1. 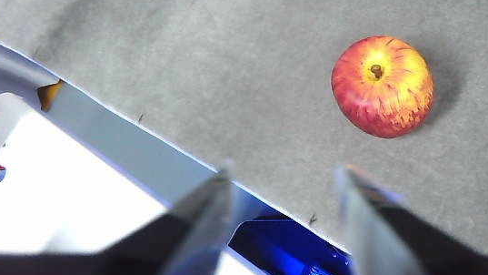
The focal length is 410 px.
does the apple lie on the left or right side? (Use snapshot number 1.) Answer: right
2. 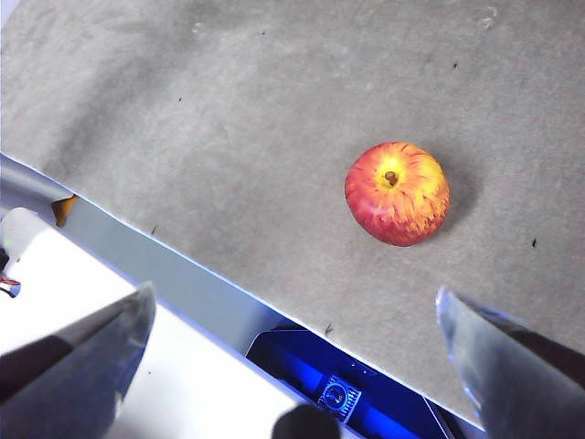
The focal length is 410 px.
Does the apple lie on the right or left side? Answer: right
